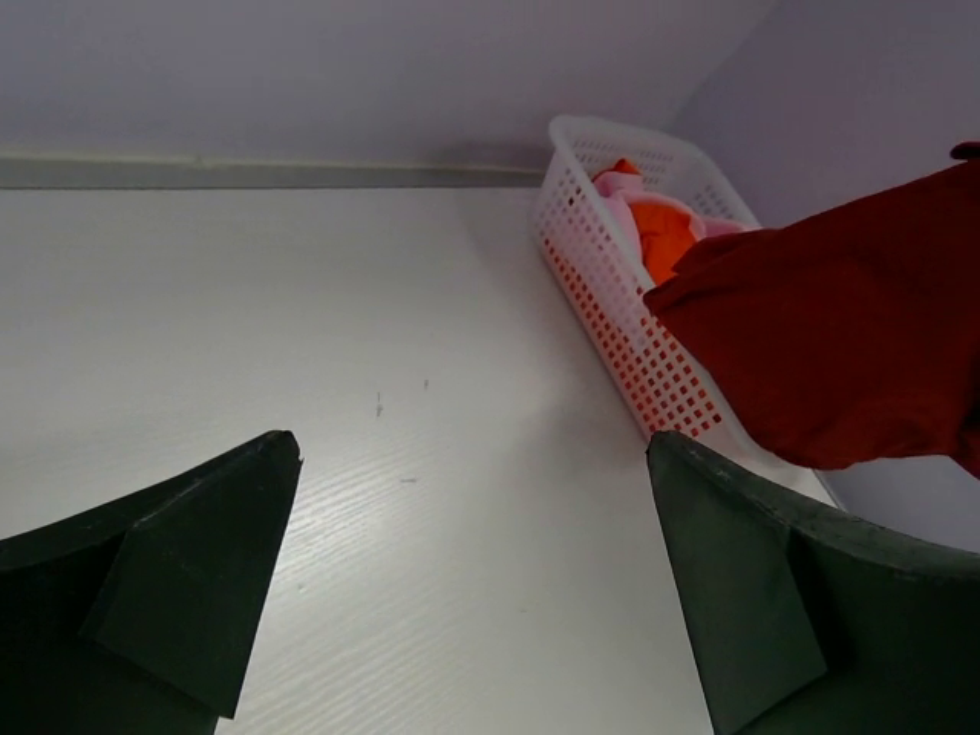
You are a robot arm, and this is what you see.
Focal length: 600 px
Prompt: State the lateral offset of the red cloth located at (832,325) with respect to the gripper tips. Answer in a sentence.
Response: The sideways correction needed to align the end effector with the red cloth located at (832,325) is 202 mm to the right.

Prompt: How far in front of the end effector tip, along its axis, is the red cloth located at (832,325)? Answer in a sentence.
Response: The approach-axis offset between the TCP and the red cloth located at (832,325) is 157 mm.

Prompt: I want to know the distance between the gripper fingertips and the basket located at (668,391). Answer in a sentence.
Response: Distance from the claw tips to the basket located at (668,391) is estimated at 352 mm.

